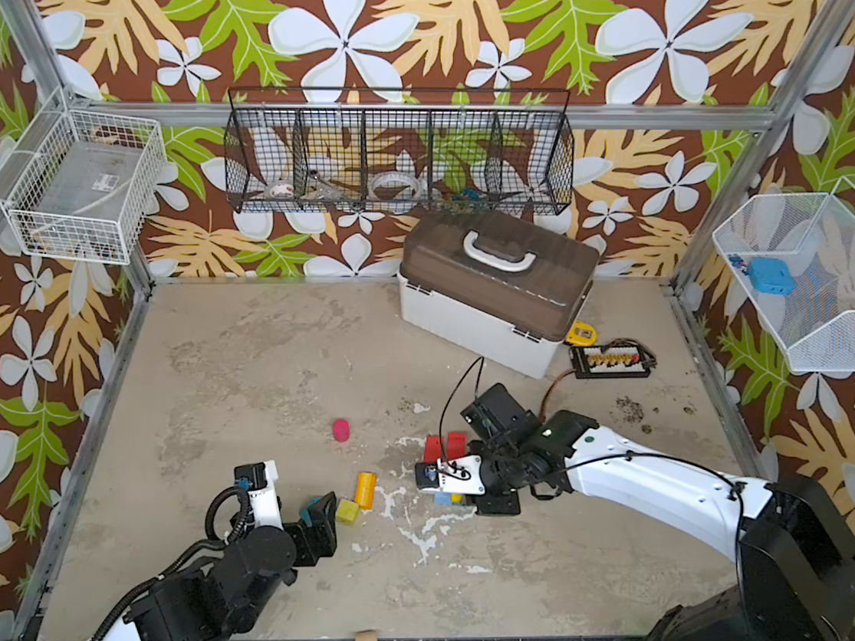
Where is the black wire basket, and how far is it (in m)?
(300, 151), 0.990 m
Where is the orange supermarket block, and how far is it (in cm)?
(367, 483), 92.6 cm
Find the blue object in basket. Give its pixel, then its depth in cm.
(771, 275), 87.2 cm
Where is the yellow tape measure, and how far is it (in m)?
(580, 334), 1.112 m
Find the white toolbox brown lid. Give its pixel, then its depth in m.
(497, 283), 0.959 m
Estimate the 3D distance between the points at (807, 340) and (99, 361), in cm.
115.4
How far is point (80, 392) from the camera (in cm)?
103.1
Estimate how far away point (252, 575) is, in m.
0.564
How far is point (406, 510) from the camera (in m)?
0.906
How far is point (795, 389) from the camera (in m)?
0.915
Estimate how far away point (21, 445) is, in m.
0.849
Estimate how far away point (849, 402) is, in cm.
80.8
